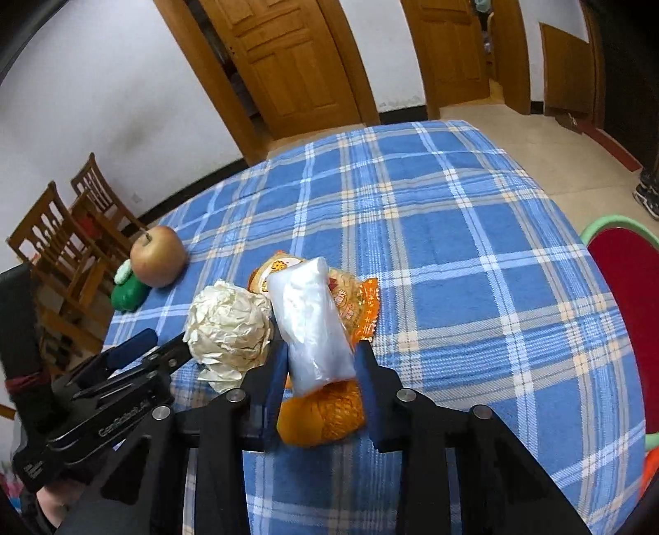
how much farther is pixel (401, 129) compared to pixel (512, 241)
Approximately 5.0 inches
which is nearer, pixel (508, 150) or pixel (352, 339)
Pixel (352, 339)
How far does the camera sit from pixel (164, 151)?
Approximately 57.7 inches
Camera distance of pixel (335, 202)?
Approximately 9.3 inches
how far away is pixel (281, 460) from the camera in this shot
Approximately 4.8 inches
